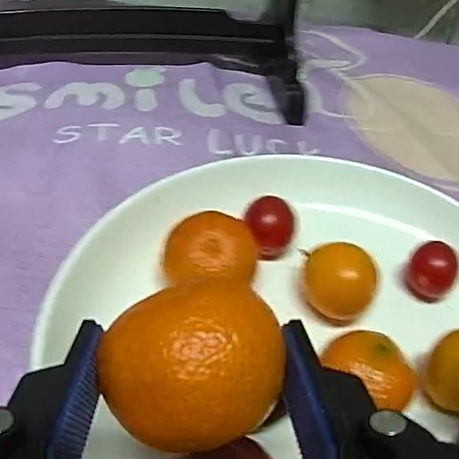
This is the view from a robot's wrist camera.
- To set a cup at the far left of the pair in the image, next to which object should it go, the red cherry tomato at <269, 217> or the large orange at <191, 366>?
Options: the red cherry tomato | the large orange
- the large orange
- If fog creeps into the image from the bottom edge, which of the red cherry tomato at <269, 217> or the large orange at <191, 366> is swallowed first?
Options: the red cherry tomato | the large orange
- the large orange
- A time-of-flight sensor at the camera times light round trips. Which gives the longer round trip: the large orange at <191, 366> or the red cherry tomato at <269, 217>?
Options: the large orange | the red cherry tomato
- the red cherry tomato
- Which direction, left or right, should a viewer glance to move from the red cherry tomato at <269, 217> over to the large orange at <191, 366> in this picture?
Options: right | left
- left
- Using a camera frame where z increases straight out from the lens, is the z value of the large orange at <191, 366> larger than that of the red cherry tomato at <269, 217>?
Options: no | yes
- no
- If the robot collected items in top-down order as shown in the photo, which of the large orange at <191, 366> or the red cherry tomato at <269, 217> would be collected later?
Options: the red cherry tomato | the large orange
- the large orange
